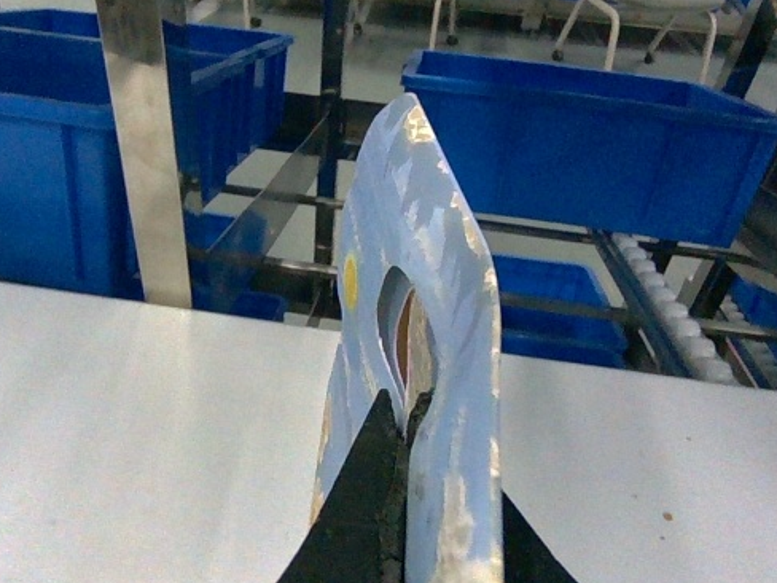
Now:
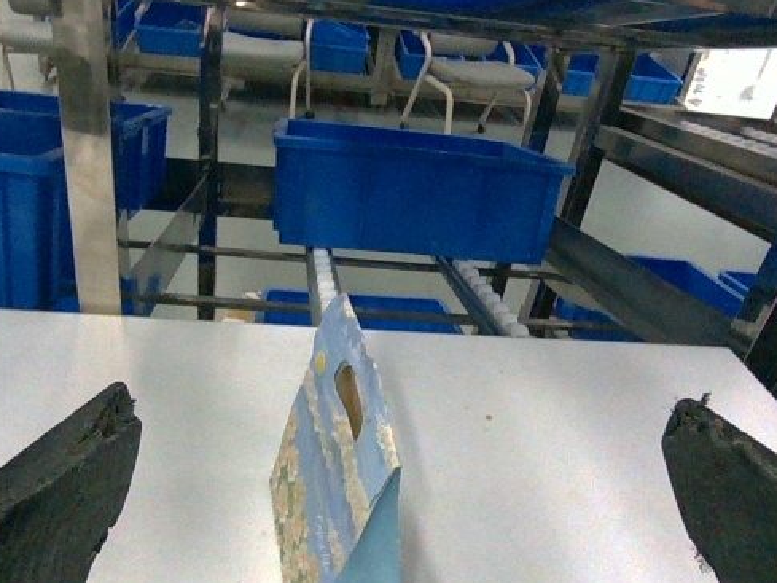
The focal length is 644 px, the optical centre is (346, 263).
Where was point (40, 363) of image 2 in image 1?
[87, 372]
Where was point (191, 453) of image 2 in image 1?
[248, 528]
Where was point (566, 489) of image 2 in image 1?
out of view
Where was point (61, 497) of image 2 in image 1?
on the gripper
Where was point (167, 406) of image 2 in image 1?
[228, 451]
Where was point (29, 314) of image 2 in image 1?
[84, 301]
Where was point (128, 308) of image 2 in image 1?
[202, 299]
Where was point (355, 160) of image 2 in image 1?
[501, 107]
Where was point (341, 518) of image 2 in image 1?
out of view
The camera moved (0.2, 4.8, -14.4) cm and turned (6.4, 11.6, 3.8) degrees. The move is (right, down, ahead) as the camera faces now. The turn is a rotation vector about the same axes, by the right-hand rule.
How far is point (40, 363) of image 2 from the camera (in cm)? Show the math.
In image 1: (87, 372)
Lens distortion: small
Corrected for the turn = (87, 372) rotated by (-6.4, -11.6, -3.8) degrees = (-79, 489)
Shift in y = 489 - 363 = 126 px
Pixels from centre = 489 - 263 = 226 px
Depth = (focal length * move down - pixels from centre * move ahead) / shift = (644 * 4.8 - 226 * (-14.4)) / 126 = (3091.2 - (-3254.4)) / 126 = 6345.6 / 126 = 50.4 cm
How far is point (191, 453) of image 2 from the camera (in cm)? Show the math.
In image 1: (248, 528)
Lens distortion: small
Corrected for the turn = (248, 528) rotated by (-6.4, -11.6, -3.8) degrees = (121, 645)
Shift in y = 645 - 453 = 192 px
Pixels from centre = 645 - 263 = 382 px
Depth = (focal length * move down - pixels from centre * move ahead) / shift = (644 * 4.8 - 382 * (-14.4)) / 192 = (3091.2 - (-5500.8)) / 192 = 8592 / 192 = 44.8 cm
